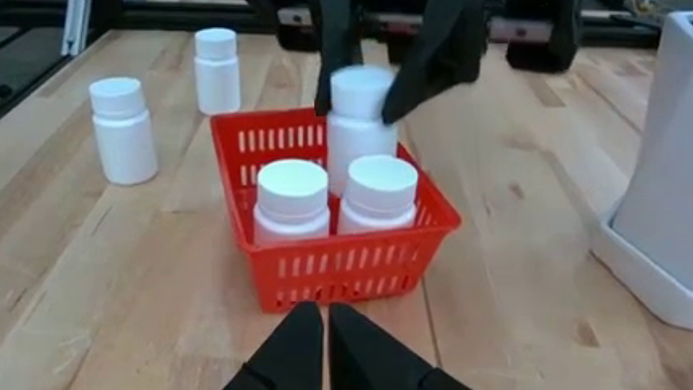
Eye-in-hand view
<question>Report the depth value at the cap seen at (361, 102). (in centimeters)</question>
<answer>28</answer>
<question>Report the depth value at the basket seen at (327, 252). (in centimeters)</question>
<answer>26</answer>
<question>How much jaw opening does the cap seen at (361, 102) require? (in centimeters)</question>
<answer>3</answer>
